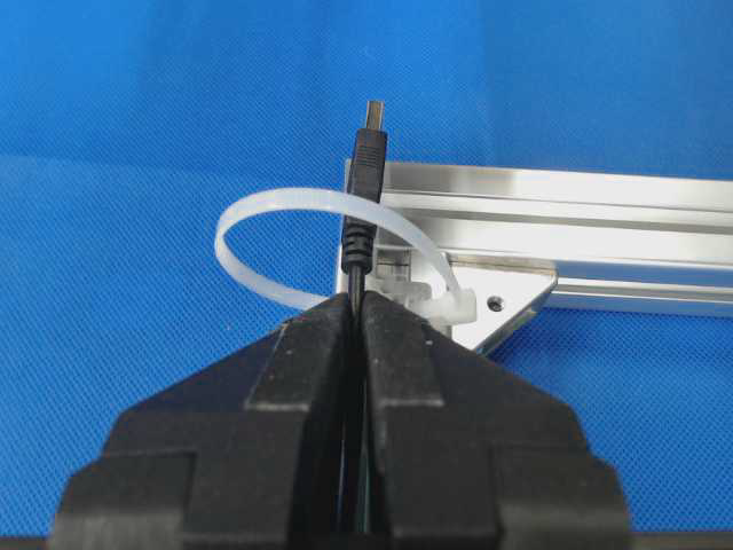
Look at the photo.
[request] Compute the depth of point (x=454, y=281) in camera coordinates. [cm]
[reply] About 16.2 cm
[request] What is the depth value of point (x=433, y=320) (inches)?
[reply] About 6.8 in
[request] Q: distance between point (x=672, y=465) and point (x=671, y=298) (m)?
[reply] About 0.044 m
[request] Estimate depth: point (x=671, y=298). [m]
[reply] About 0.201 m
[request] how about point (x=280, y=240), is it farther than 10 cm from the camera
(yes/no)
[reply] Yes
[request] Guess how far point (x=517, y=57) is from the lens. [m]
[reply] About 0.258 m
